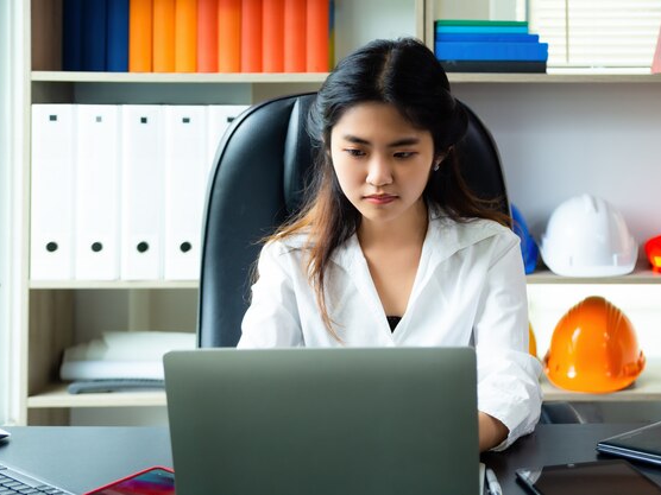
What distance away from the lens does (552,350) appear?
2305 mm

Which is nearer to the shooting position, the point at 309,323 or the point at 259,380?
the point at 259,380

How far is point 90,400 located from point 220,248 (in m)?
1.05

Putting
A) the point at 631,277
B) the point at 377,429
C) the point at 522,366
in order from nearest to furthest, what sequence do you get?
1. the point at 377,429
2. the point at 522,366
3. the point at 631,277

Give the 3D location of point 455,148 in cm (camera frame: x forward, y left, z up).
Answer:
(137, -18, 14)

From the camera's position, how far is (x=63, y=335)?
2495mm

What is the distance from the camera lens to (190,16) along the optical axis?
227 cm

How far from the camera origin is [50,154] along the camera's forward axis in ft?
7.24

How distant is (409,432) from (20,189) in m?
1.79

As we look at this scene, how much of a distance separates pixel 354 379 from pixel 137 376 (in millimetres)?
1664

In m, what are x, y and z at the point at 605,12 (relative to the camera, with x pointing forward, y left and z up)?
(2.51, -0.72, 0.62)

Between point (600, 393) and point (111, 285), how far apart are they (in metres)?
1.16

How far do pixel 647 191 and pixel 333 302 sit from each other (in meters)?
1.39

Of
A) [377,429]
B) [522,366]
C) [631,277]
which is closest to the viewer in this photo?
[377,429]

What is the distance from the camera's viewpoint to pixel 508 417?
106 centimetres

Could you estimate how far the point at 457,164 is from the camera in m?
1.38

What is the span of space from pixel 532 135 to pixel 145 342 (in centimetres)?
112

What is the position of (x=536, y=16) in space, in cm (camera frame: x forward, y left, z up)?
(250, -54, 61)

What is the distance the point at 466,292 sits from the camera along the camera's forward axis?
1.40 metres

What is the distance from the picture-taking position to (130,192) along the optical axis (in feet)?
7.26

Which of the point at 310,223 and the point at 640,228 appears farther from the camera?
the point at 640,228

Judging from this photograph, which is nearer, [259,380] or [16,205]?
[259,380]

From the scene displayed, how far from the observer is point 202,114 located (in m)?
2.19
